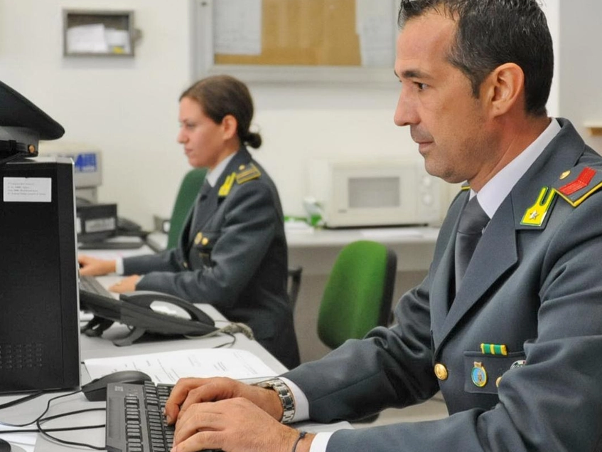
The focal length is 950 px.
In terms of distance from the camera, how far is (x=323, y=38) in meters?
4.31

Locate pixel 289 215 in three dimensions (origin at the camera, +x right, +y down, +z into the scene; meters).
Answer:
(-0.05, -0.05, 4.34)

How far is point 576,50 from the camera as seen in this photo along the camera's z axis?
3379mm

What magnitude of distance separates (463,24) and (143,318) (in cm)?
104

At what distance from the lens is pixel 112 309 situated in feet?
6.58

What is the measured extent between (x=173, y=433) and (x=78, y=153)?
8.89ft

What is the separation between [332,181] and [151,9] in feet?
3.62

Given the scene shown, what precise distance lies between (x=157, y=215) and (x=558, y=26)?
6.25 feet

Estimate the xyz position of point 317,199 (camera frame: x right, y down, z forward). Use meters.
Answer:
(0.07, -0.12, 4.21)

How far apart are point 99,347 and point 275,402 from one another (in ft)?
2.31

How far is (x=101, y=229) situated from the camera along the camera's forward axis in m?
3.73

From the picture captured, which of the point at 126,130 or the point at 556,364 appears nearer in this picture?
the point at 556,364

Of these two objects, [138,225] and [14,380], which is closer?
[14,380]

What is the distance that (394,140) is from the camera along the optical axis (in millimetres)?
4471

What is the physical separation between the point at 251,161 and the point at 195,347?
1.06 m

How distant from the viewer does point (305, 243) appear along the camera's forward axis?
3762mm

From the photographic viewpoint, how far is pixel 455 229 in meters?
1.48

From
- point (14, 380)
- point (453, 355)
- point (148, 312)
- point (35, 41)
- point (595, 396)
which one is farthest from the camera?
point (35, 41)

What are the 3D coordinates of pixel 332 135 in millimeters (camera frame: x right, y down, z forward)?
(145, -418, 4384)

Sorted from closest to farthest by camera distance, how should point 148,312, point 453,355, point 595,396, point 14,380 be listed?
1. point 595,396
2. point 453,355
3. point 14,380
4. point 148,312

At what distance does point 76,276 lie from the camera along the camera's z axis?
5.31 ft

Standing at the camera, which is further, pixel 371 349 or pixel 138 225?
pixel 138 225

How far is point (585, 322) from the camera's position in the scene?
3.54 ft
